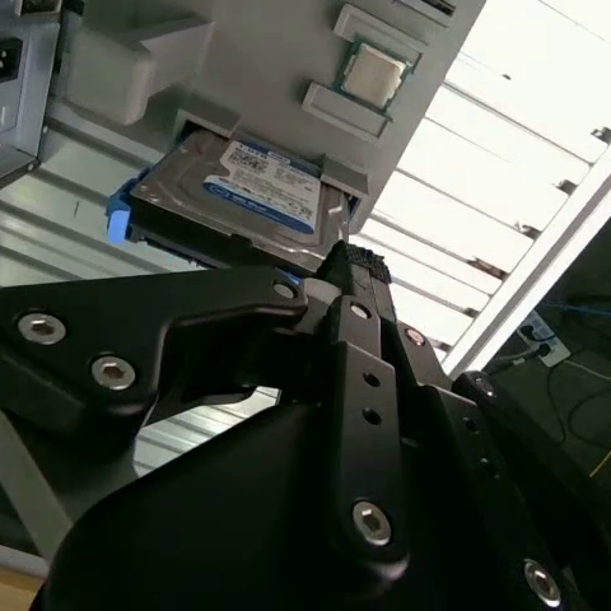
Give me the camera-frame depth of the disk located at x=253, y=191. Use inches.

Roughly 10.3 inches.

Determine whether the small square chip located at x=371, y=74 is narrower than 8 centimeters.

Yes.

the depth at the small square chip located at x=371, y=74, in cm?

Roughly 30.7 centimeters.

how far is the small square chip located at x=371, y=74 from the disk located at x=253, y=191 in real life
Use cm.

Roughly 11.4 centimeters.

